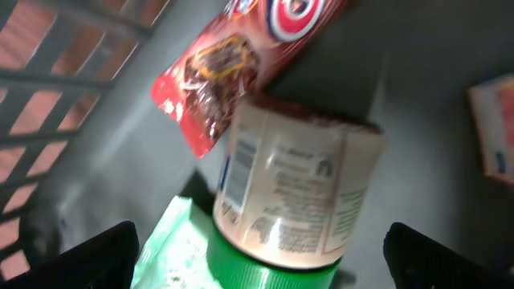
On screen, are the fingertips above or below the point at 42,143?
below
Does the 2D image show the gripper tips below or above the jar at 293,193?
below
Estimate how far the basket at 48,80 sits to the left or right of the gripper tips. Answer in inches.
left: 3.3
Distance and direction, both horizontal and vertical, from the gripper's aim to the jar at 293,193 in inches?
right: 0.5, up: 0.6
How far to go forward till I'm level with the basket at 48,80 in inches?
1.3
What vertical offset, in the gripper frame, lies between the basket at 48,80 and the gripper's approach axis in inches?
up: 2.0
